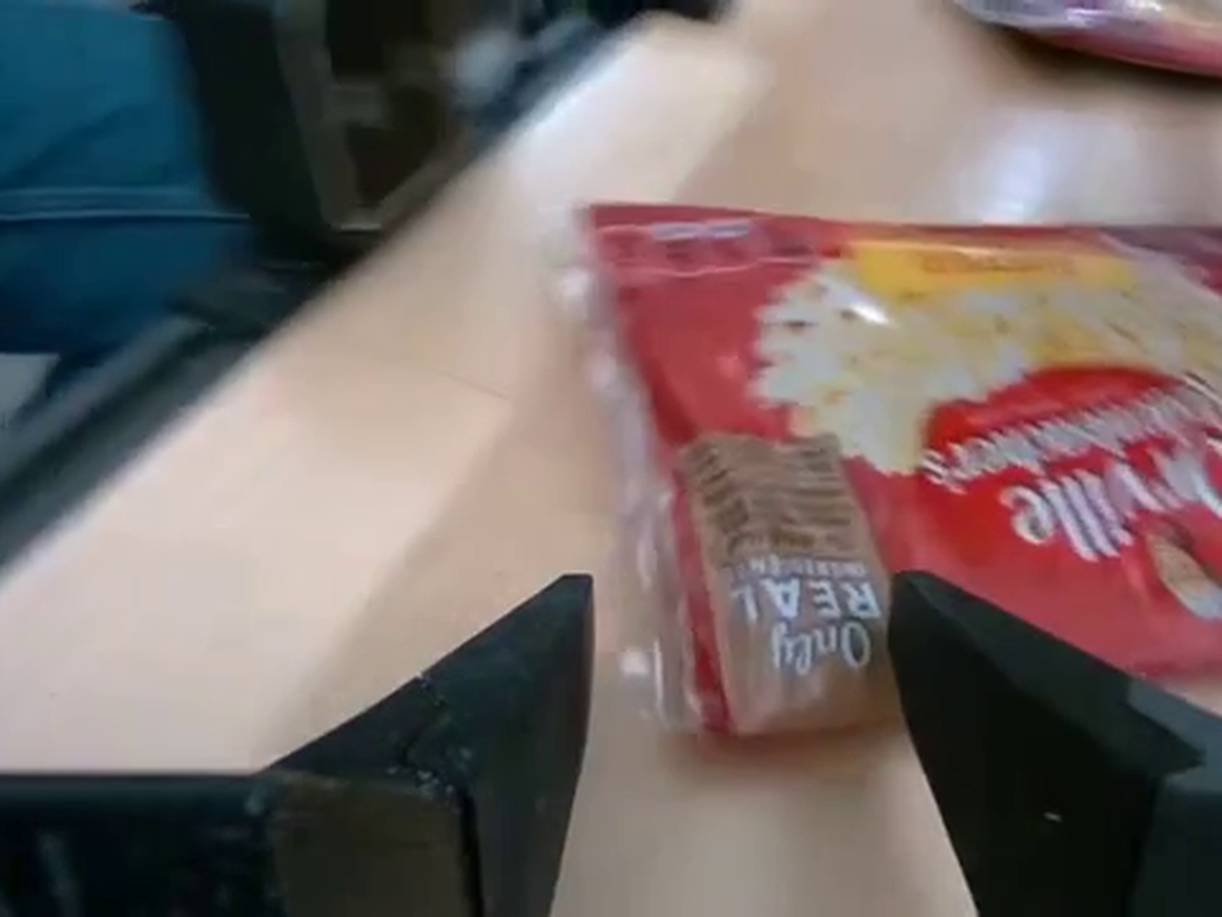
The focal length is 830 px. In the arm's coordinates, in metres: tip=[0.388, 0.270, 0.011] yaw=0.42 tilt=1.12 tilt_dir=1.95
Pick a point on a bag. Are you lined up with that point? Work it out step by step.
Bag: pixel (991, 459)
Where the gripper would land, going straight down: (739, 602)
Offset right in the image ≈ 0.040 m
Offset up in the image ≈ 0.026 m
Image right, in the arm's axes = (cos(yaw), sin(yaw)) = (cos(0.42), sin(0.42)) = (0.913, 0.408)
Image up, in the arm's axes = (-sin(yaw), cos(yaw)) = (-0.408, 0.913)
Move = offset right · image right + offset up · image up = 0.040 · (0.913, 0.408) + 0.026 · (-0.408, 0.913) = (0.026, 0.040) m
New position = tip + move = (0.388, 0.270) + (0.026, 0.040) = (0.414, 0.310) m
Length of the move = √(0.026² + 0.040²) = 0.048 m
Lined up (within 0.02 m)? 0.048 ≥ 0.02, so no
